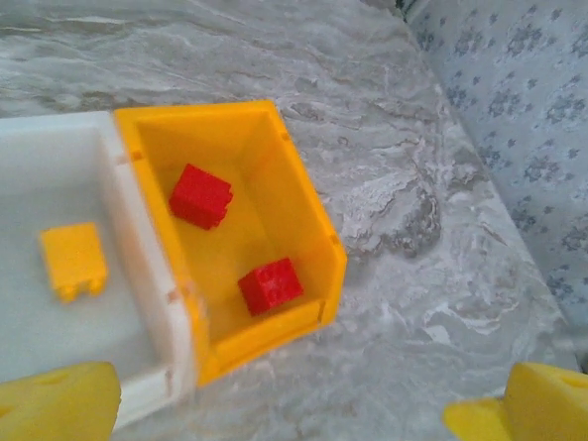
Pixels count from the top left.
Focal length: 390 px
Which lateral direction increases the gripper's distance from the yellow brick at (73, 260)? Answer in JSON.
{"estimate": "right"}
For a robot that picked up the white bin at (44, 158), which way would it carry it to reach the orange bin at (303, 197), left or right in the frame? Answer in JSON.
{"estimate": "right"}
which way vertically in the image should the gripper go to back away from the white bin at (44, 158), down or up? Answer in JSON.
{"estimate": "down"}
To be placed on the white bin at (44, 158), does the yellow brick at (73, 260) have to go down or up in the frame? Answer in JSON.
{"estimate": "up"}
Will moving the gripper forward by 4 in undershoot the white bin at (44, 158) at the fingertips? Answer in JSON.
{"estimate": true}
